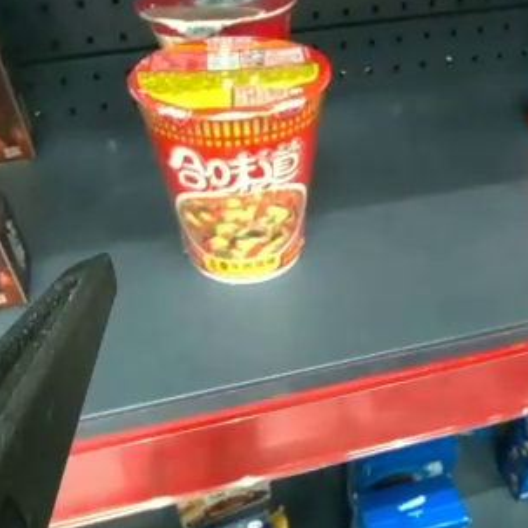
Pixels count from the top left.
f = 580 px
I'm wondering whether the noodle cup at pixel column 227, row 91 is less wide than 7 inches. Reply YES or NO.

YES

Before I go further, how long is the noodle cup at pixel column 227, row 91 in inches? Round it.

about 5 inches

What depth would a depth sensor at the camera report for the grey shelf deck at pixel column 459, row 203 in inches? Round it.

about 15 inches

How far is the grey shelf deck at pixel column 459, row 203 from the noodle cup at pixel column 227, row 91 in inches? Round it.

about 7 inches

